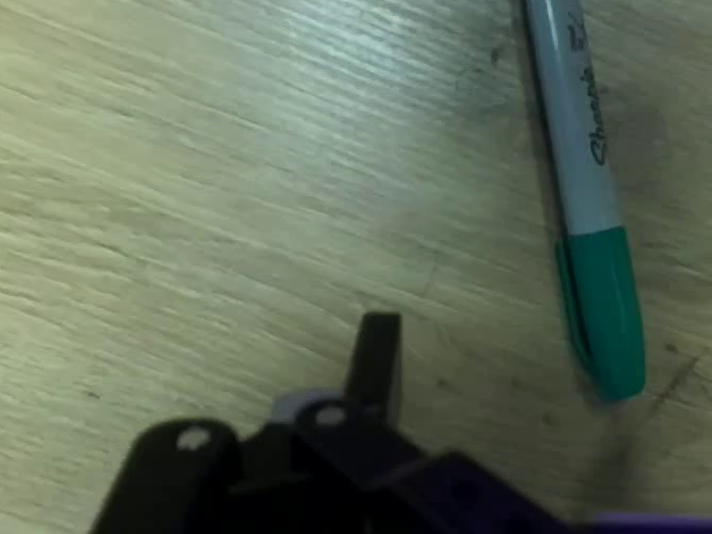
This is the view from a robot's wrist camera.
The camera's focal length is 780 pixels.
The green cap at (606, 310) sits 22.7 cm from the camera.
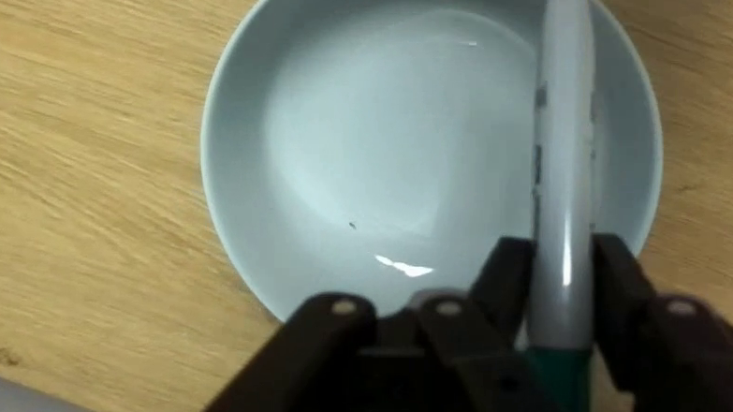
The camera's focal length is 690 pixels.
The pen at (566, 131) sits 16.2 cm from the camera.
